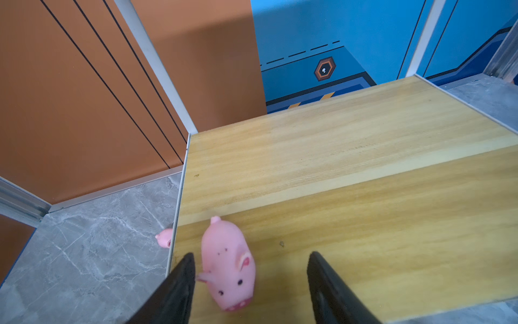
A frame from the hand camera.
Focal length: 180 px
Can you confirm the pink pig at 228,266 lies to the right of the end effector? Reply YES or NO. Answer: NO
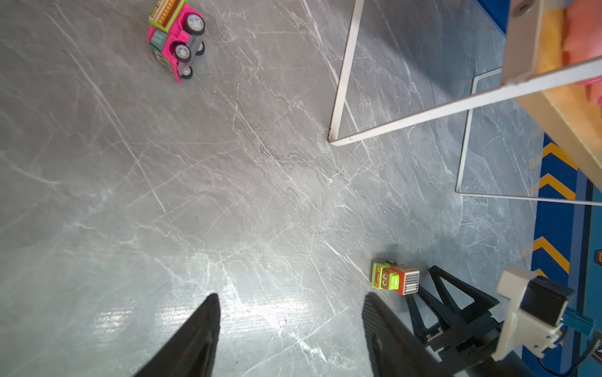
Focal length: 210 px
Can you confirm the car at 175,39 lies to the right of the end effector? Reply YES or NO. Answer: NO
